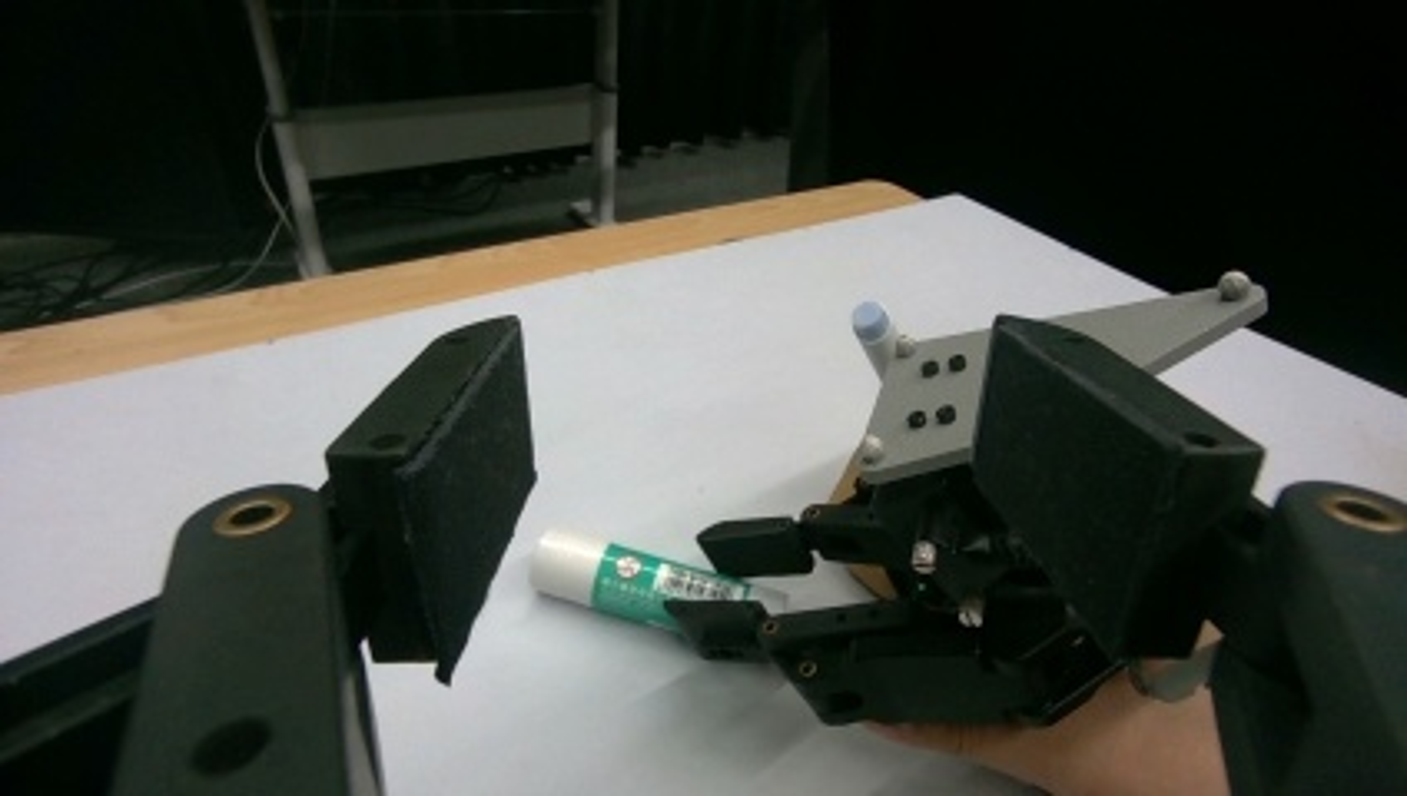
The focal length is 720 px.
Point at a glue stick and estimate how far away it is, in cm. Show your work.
Pixel: (598, 572)
Edges: (647, 622), (666, 558)
Apparent size = √((666 − 647)² + (622 − 558)²) = 67 px
Actual size ≈ 2.4 cm
Depth = focal length × actual size ÷ apparent size = 720 × 2.4 ÷ 67 = 25.8 cm
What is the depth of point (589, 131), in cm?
188.0
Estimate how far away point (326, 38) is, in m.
1.718
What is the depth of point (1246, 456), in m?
0.072
